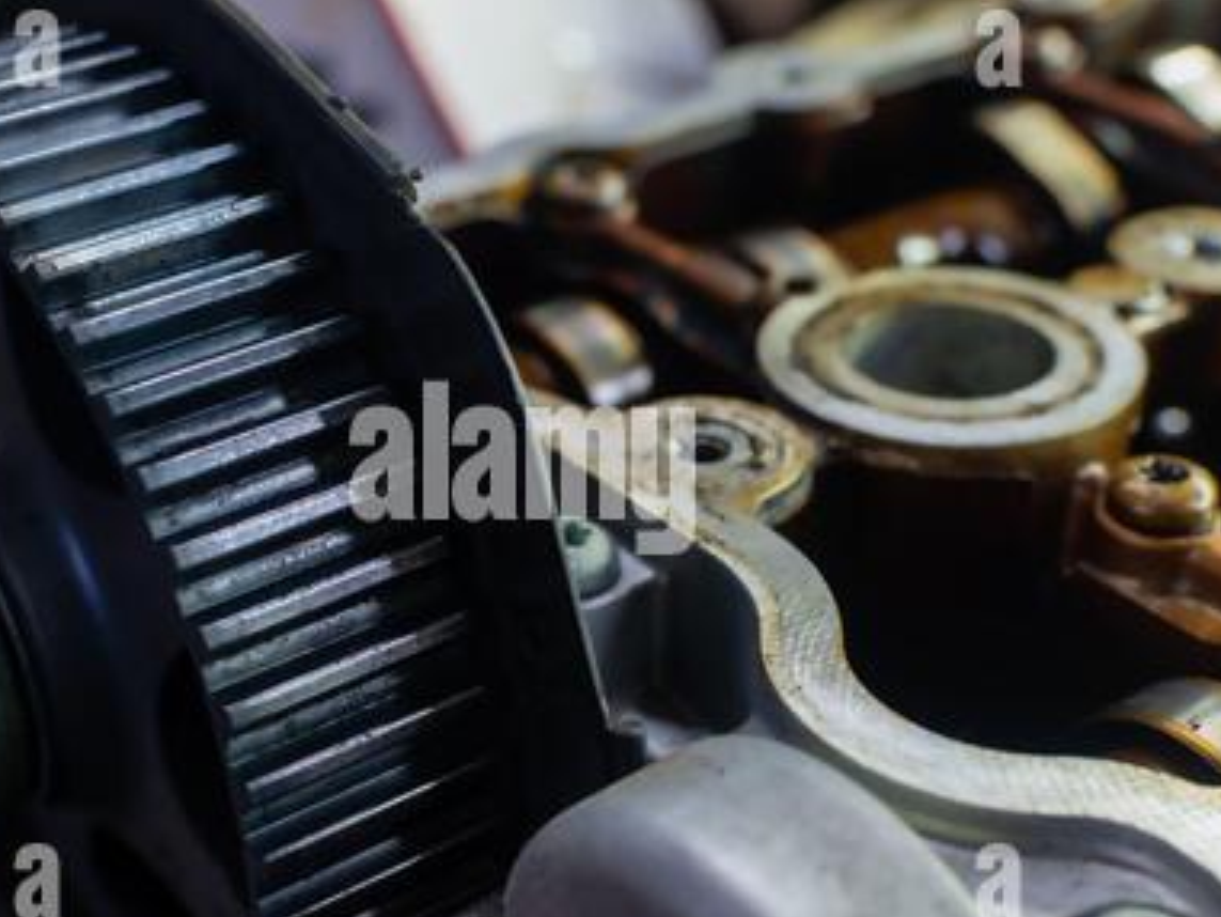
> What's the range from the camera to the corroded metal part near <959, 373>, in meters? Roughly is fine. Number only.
0.30
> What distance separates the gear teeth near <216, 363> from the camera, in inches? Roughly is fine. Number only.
10
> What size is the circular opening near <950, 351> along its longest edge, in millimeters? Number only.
22
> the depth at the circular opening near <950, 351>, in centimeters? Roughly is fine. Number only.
30
